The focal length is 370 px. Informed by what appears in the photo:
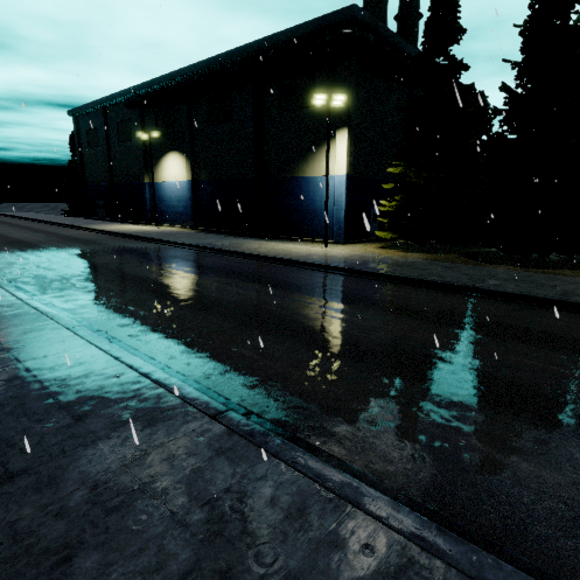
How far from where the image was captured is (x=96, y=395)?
6.21 metres

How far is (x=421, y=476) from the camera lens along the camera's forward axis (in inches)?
181

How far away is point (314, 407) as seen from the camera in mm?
6195

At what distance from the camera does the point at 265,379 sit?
720cm

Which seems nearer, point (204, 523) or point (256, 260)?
point (204, 523)

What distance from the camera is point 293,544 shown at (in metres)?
3.45

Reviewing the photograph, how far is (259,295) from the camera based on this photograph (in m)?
13.5

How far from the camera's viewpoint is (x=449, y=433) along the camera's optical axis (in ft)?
17.8

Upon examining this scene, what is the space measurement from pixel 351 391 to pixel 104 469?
3937 millimetres

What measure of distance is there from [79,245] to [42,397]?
24.3 m

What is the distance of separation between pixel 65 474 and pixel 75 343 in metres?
4.55

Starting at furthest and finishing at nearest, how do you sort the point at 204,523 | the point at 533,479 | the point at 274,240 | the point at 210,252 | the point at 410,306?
1. the point at 274,240
2. the point at 210,252
3. the point at 410,306
4. the point at 533,479
5. the point at 204,523

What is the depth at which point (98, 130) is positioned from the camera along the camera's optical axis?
54.8m

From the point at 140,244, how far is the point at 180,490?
26.8 m

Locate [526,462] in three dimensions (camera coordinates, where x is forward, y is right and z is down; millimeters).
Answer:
(4766, 3150, 2294)

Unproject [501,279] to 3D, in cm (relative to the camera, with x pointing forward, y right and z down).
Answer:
(1515, 894, -44)

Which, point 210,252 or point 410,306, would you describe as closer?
point 410,306

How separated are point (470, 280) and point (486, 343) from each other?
6814mm

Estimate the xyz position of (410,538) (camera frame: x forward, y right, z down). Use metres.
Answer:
(3.44, 1.13, 2.32)

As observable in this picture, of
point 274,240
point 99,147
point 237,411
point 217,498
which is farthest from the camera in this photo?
point 99,147

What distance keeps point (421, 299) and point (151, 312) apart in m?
8.99

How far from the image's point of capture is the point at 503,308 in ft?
38.8

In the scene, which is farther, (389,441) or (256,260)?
(256,260)
